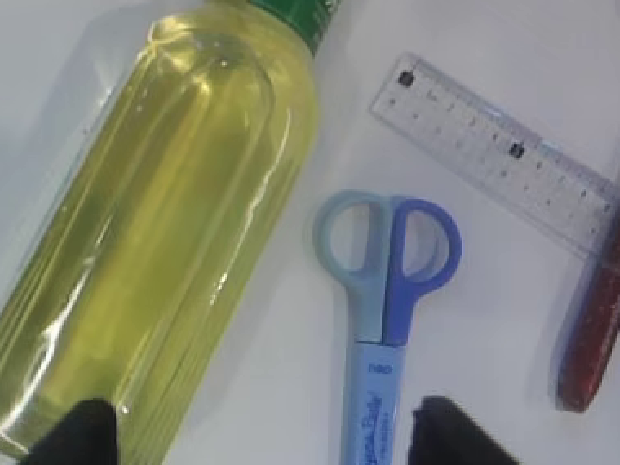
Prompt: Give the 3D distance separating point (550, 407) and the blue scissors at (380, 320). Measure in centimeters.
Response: 7.7 centimeters

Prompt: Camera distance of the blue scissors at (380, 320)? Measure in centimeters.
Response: Maybe 28.8 centimeters.

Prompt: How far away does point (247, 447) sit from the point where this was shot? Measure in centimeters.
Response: Close to 27.7 centimeters.

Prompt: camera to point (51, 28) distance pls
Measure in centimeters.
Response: Its depth is about 27.2 centimeters.

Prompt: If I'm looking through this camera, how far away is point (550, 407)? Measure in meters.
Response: Around 0.311 meters.

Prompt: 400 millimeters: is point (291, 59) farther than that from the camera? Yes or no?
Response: no

